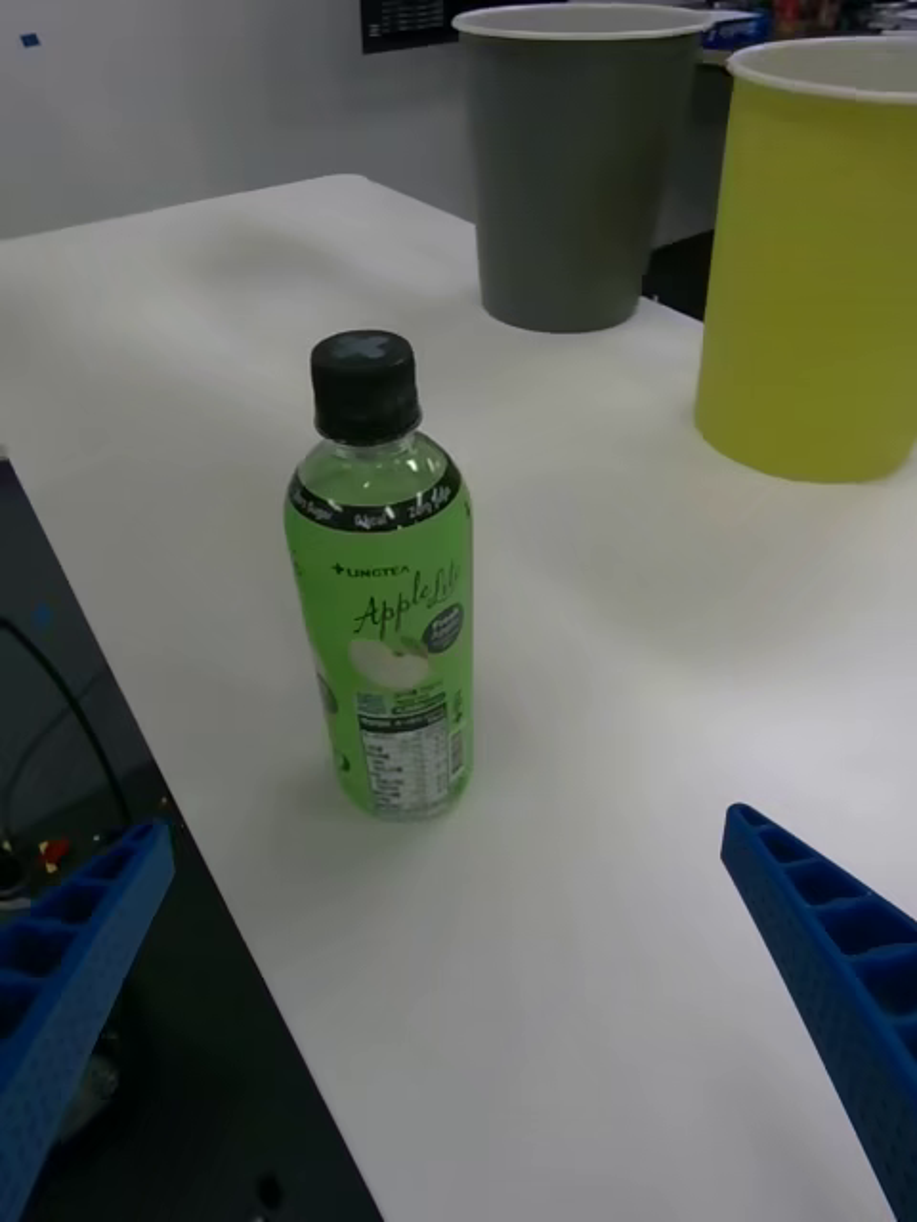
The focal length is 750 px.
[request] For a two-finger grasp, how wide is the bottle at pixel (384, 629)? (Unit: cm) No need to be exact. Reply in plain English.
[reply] The bottle at pixel (384, 629): about 6cm.
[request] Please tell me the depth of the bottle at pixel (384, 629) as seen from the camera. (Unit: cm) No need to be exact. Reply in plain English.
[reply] It's 25cm away.
